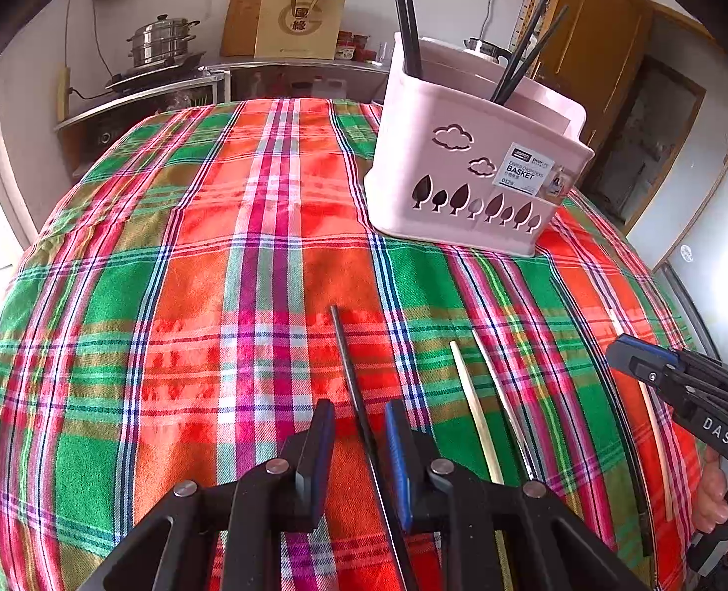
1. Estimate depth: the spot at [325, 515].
The distance from the camera to the spot at [325, 515] is 94 mm.
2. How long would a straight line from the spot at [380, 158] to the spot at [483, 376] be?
From the spot at [380, 158] to the spot at [483, 376] it is 172 mm.
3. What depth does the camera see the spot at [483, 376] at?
The camera sees the spot at [483, 376] at a depth of 148 mm.
